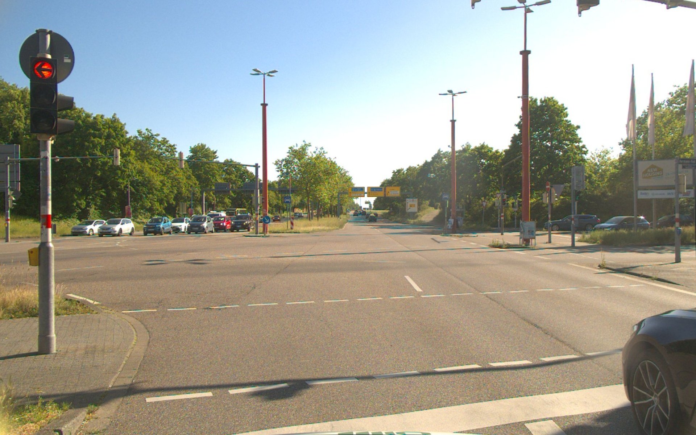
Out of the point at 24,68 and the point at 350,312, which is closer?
the point at 24,68

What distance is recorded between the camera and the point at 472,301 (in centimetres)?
1095

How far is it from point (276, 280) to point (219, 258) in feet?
23.9

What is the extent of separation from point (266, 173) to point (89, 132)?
98.0 feet

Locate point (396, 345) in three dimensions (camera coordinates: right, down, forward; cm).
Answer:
(52, 154, 717)

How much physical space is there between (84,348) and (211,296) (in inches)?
184

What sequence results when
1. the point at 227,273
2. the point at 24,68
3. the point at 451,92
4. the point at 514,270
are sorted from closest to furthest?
the point at 24,68 < the point at 227,273 < the point at 514,270 < the point at 451,92

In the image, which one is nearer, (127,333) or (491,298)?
(127,333)

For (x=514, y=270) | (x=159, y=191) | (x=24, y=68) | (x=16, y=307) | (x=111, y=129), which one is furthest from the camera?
(x=159, y=191)

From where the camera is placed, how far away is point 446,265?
18538mm

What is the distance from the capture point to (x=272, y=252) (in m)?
24.2

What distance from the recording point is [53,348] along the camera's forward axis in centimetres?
661

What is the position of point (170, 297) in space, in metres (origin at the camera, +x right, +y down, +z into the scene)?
(-3.59, 1.55, 11.44)

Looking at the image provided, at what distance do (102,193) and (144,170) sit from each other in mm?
8801

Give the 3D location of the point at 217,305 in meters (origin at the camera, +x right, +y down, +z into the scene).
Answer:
(-2.41, 1.55, 10.36)

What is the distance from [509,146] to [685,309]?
69.8 meters

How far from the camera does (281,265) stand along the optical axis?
18.2 metres

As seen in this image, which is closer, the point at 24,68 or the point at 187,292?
the point at 24,68

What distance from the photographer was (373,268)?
56.7 feet

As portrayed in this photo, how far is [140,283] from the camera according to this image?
13.3 meters

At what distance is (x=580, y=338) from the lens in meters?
7.66

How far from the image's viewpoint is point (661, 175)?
34669 mm

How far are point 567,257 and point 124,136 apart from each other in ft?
184
